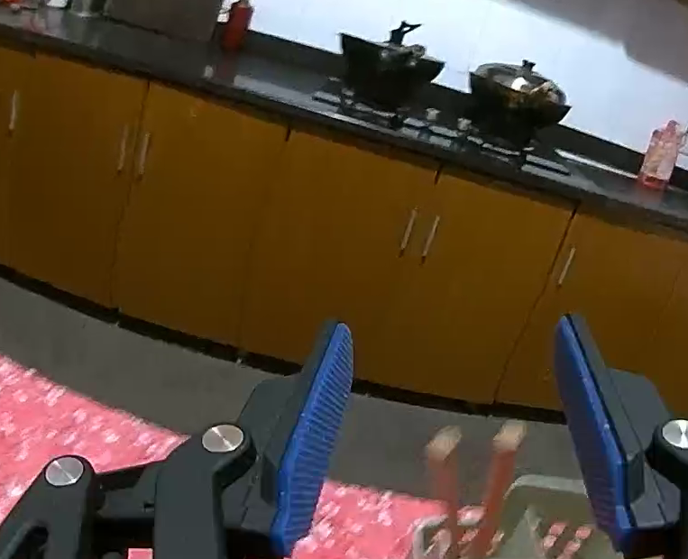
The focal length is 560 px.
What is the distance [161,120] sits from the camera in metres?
1.299

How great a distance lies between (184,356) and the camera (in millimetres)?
1564

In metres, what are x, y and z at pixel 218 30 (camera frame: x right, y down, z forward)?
(-0.455, -0.815, 1.723)

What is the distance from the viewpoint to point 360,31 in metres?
1.715

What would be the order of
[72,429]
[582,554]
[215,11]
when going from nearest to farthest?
[582,554]
[72,429]
[215,11]

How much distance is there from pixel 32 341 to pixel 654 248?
176.3 centimetres

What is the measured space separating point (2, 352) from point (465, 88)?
5.446 feet

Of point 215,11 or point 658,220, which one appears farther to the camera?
point 215,11

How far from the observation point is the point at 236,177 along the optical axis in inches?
53.21

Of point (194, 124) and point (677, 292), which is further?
point (677, 292)

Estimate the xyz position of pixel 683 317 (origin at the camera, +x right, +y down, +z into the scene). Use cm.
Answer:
(103.0, 15.2, 148.6)

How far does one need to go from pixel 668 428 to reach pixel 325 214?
52.12 inches

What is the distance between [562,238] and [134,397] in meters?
1.194

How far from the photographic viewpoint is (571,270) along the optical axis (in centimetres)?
142.9

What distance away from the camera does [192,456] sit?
8.5 centimetres

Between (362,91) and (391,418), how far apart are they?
93.1 cm

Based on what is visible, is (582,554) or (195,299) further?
(195,299)

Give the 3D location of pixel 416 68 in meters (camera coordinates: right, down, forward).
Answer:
(0.184, -0.564, 1.412)

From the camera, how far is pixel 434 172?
132.9 centimetres

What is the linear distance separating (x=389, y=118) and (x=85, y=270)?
3.157 ft

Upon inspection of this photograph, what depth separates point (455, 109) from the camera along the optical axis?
1.722 m

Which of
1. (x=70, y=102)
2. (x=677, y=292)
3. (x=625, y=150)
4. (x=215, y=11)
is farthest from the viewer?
(x=625, y=150)

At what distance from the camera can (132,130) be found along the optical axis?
4.307 ft
